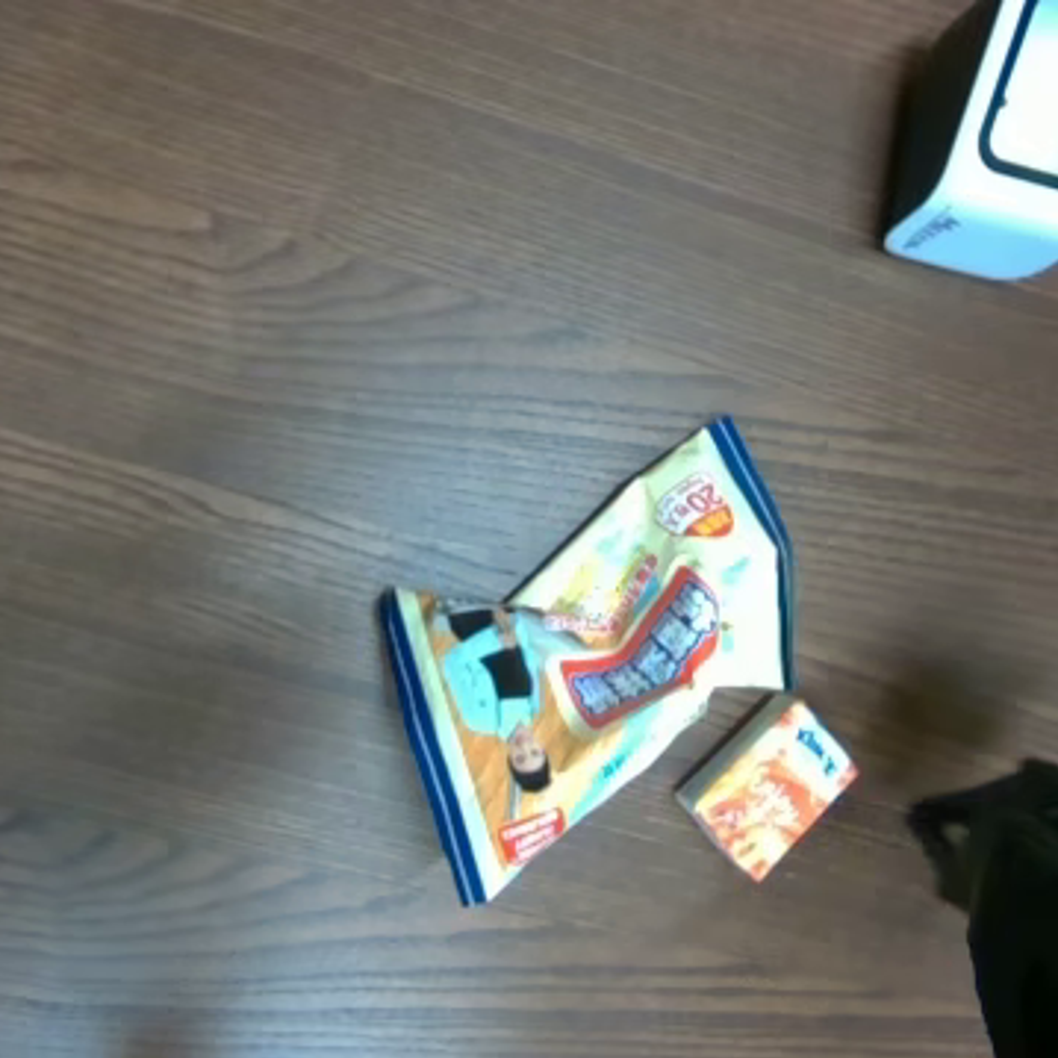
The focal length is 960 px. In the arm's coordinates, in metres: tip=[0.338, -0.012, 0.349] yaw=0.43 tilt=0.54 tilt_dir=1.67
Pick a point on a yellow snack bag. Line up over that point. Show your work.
Yellow snack bag: pixel (558, 679)
Spot straight below the gripper: (302, 644)
Offset right in the picture ≈ 0.109 m
Offset up in the picture ≈ -0.012 m
Picture right, in the arm's axes = (cos(yaw), sin(yaw)) = (cos(0.43), sin(0.43)) = (0.909, 0.417)
Picture up, in the arm's axes = (-sin(yaw), cos(yaw)) = (-0.417, 0.909)
Move = offset right · picture right + offset up · picture up = 0.109 · (0.909, 0.417) + (-0.012) · (-0.417, 0.909) = (0.104, 0.035) m
Target = tip + move = (0.338, -0.012) + (0.104, 0.035) = (0.442, 0.023) m
Distance to move = √(0.104² + 0.035²) = 0.110 m
Lined up to begin with (within 0.02 m)? 0.110 ≥ 0.02, so no
